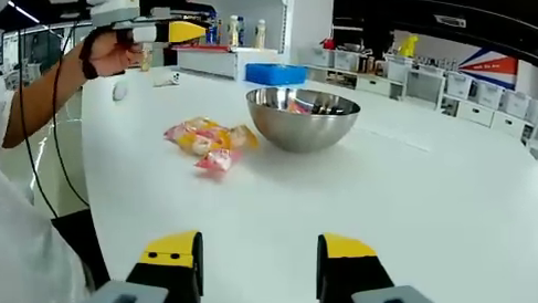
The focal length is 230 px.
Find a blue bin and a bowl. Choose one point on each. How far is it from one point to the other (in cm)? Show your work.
Blue bin: at (270, 74), depth ≈ 105.4 cm
Bowl: at (302, 121), depth ≈ 31.7 cm
Offset across the image ≈ 21.8 cm
Depth offset = 105.4 - 31.7 = 73.7 cm
Total distance = √(offset across the image² + depth offset²) = √(21.8² + 73.7²) = 76.9 cm
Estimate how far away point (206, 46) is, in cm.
122.8
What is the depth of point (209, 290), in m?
0.144
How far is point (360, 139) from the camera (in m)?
0.487
